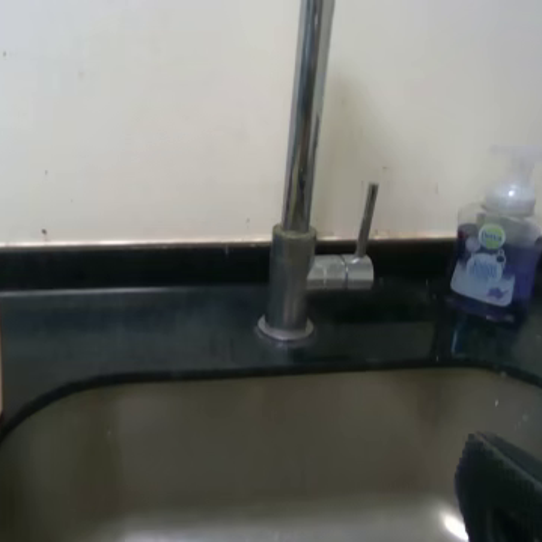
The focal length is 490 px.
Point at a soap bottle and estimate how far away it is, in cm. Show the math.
Position in the image: (503, 235)
Endpoints: (475, 313), (531, 147)
Apparent span = √((531 - 475)² + (313 - 147)²) = 175 px
Actual span ≈ 16.1 cm
Depth = focal length × actual span / apparent span = 490 × 16.1 / 175 = 45.1 cm
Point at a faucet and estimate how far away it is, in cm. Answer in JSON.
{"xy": [303, 271], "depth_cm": 40.9}
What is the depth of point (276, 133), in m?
0.461
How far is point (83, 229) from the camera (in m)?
0.479
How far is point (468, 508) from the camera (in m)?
0.094
